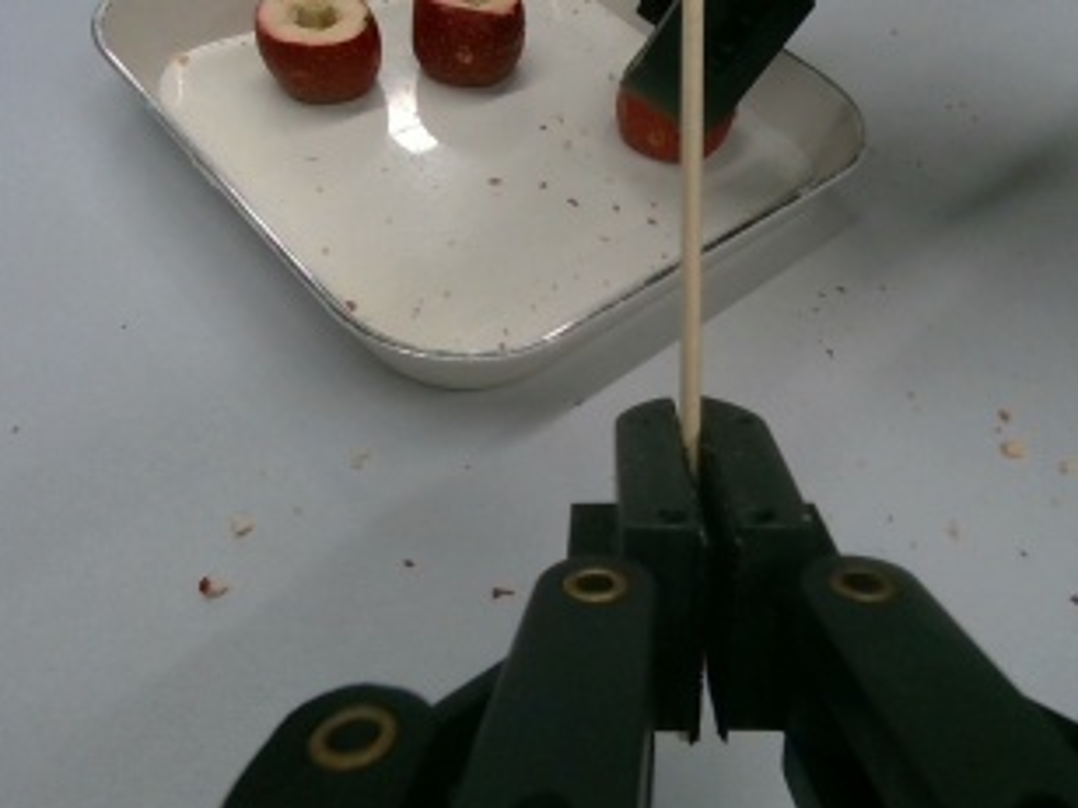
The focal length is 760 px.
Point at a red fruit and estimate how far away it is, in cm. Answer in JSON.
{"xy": [320, 43], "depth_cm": 17.7}
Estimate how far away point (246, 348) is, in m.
0.151
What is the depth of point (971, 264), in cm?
20.1
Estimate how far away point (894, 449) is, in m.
0.162
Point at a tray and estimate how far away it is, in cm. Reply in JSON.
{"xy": [463, 211], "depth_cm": 17.8}
